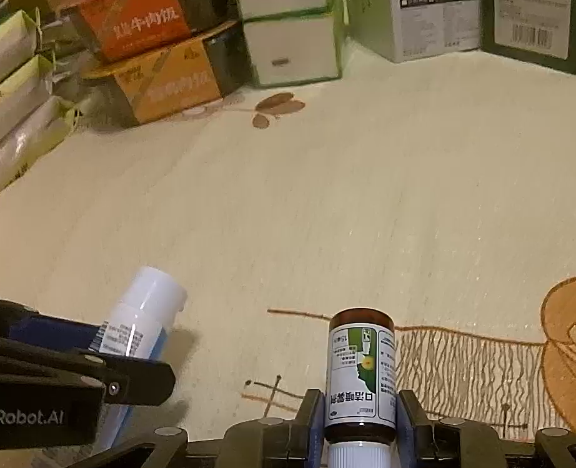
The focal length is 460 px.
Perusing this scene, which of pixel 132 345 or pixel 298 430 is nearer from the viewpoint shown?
pixel 298 430

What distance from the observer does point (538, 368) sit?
18.7cm

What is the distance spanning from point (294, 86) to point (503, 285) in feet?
1.149

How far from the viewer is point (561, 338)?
7.65 inches

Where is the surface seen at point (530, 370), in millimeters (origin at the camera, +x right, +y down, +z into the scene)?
(110, 62, 187)

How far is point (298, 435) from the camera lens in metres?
0.097

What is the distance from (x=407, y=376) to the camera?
0.200m

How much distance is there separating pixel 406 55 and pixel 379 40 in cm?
4.1

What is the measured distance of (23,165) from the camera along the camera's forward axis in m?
0.521

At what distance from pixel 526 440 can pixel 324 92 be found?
0.391 meters

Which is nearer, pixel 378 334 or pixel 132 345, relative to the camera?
pixel 378 334

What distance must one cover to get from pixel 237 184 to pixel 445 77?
0.846 feet

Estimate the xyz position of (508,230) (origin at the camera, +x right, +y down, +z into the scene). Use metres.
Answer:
(0.133, -0.005, 0.262)

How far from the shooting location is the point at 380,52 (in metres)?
0.534

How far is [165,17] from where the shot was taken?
0.443 meters

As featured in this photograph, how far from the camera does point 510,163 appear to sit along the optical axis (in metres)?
0.316

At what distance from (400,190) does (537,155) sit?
11.8 centimetres

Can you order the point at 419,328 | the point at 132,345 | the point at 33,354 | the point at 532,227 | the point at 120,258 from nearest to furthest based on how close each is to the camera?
the point at 33,354 < the point at 132,345 < the point at 419,328 < the point at 532,227 < the point at 120,258

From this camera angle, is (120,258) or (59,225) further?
(59,225)

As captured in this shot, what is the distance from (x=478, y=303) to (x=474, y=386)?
50 mm

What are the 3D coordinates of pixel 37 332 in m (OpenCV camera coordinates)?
(-0.110, 0.038, 0.179)

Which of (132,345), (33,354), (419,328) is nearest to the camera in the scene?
(33,354)

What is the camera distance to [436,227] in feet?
0.904
